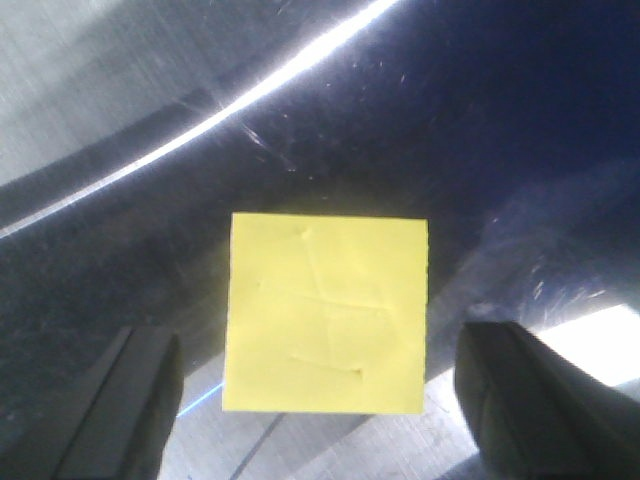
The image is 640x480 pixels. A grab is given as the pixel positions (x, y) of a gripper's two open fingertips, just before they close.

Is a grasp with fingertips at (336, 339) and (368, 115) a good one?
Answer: No

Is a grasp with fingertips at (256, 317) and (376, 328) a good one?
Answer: No

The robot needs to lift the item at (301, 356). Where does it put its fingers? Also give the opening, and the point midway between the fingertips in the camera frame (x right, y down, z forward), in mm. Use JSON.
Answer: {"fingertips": [[201, 298], [430, 309]], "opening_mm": 87, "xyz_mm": [0, 30, 186]}

